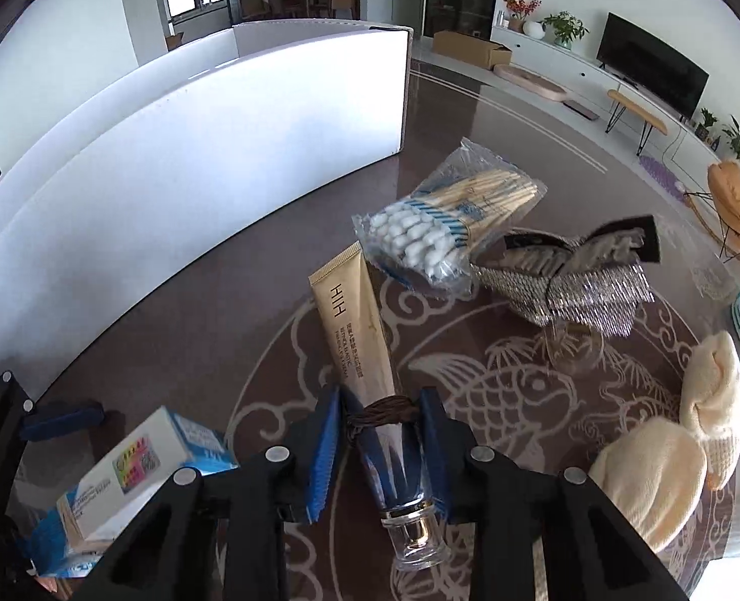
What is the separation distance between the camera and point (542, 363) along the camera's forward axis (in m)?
0.129

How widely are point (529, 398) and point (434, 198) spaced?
10.6 centimetres

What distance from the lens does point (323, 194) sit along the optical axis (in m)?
0.189

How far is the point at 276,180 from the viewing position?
0.521 feet

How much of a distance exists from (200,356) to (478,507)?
13.3 centimetres

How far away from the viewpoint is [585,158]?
0.785ft

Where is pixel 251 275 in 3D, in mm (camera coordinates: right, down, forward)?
(-63, -14, 157)

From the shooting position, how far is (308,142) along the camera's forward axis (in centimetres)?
15.3

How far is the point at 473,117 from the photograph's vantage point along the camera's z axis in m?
0.262

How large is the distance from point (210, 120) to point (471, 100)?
298 mm

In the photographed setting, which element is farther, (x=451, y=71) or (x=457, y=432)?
(x=451, y=71)

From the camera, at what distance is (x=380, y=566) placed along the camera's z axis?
0.086 metres

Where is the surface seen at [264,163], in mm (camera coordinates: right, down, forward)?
(-55, -72, 145)

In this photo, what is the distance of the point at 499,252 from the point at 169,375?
17.0 cm

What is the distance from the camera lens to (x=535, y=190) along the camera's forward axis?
0.596 feet

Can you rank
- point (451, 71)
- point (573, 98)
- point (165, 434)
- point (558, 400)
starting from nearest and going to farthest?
point (165, 434)
point (558, 400)
point (451, 71)
point (573, 98)

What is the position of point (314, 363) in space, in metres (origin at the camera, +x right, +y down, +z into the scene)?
(-0.024, 0.027, 0.132)

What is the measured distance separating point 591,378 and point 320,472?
0.136 meters

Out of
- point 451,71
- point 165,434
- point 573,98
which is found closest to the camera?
point 165,434

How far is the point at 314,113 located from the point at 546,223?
0.520 feet

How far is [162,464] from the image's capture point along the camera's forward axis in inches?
3.00

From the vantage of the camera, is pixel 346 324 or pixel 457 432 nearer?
pixel 457 432
